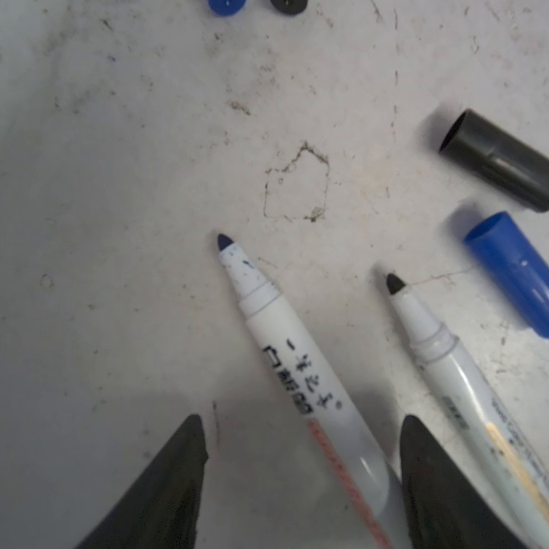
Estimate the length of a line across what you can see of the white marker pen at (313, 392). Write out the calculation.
True span ≈ 1.4 cm
Edge pixels: (294, 404), (337, 378)
Span in the image = √((337 - 294)² + (404 - 378)²) = 50 px
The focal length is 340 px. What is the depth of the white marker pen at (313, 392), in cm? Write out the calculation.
Distance from the camera = focal length × true span / span in the image = 340 × 1.4 / 50 = 9.5 cm
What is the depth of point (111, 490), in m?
0.102
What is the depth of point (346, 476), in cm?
9.3
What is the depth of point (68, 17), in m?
0.110
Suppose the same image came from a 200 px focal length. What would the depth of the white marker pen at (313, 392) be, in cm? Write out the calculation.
Distance from the camera = focal length × true span / span in the image = 200 × 1.4 / 50 = 5.6 cm
